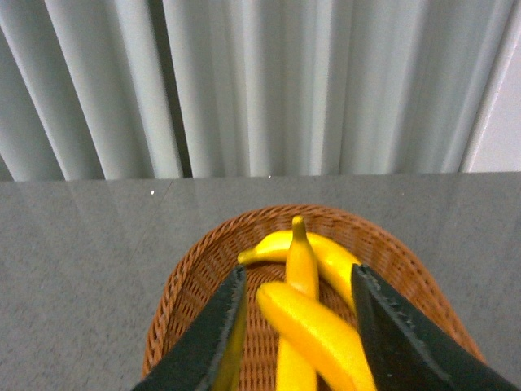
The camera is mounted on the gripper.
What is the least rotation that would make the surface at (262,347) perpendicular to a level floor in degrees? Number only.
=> 83
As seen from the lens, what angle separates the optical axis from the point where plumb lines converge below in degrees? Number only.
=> 58
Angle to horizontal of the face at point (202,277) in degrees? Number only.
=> 68
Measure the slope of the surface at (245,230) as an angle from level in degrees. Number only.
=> 79
